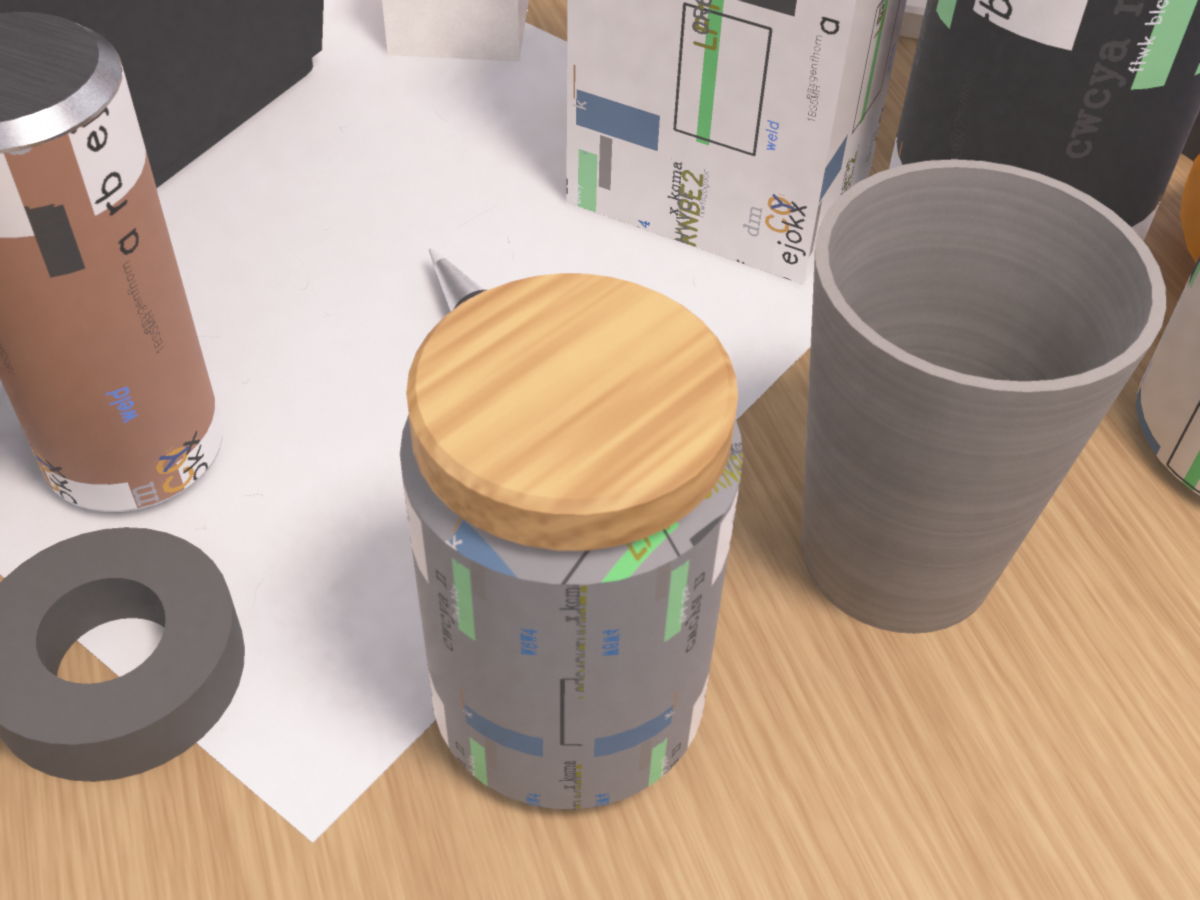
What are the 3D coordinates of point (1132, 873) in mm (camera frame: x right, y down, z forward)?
(129, 103, 329)

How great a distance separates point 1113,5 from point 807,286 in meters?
0.138

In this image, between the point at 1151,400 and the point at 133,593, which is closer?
the point at 133,593

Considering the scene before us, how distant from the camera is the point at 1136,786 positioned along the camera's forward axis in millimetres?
344

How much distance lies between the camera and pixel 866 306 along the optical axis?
1.162 feet

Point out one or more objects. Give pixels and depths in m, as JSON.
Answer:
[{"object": "jar", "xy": [570, 531], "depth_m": 0.250}, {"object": "cup", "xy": [937, 438], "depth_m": 0.300}]

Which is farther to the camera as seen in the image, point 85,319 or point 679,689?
point 85,319

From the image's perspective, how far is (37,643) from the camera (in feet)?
1.125

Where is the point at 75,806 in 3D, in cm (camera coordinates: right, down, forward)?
(-12.9, 8.8, 33.4)

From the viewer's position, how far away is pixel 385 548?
1.269 ft

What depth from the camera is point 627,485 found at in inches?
9.78

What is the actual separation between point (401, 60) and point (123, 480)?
243mm

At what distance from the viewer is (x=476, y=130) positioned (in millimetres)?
518

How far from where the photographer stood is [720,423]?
259 mm

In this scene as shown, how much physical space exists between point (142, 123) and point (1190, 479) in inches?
14.02

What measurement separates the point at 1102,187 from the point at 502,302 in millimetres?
218

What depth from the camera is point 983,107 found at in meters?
0.399

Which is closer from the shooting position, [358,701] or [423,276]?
[358,701]
